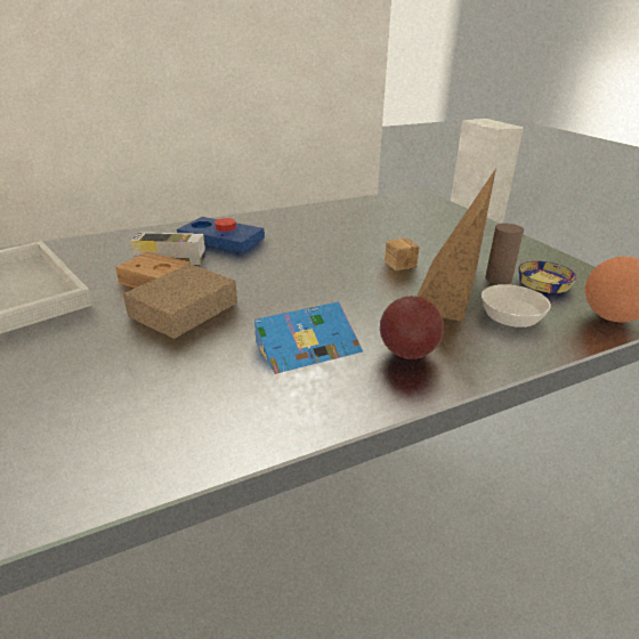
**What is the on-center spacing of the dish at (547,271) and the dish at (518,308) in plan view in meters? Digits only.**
0.101

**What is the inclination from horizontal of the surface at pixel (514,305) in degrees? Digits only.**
1

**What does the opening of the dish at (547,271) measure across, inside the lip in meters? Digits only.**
0.061

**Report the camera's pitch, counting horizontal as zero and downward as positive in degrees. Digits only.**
31

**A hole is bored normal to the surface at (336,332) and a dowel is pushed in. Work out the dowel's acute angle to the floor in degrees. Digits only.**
65

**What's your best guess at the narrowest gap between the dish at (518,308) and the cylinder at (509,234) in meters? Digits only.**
0.034

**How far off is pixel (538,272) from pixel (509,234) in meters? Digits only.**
0.088

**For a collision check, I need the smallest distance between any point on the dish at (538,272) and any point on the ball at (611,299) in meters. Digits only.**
0.030

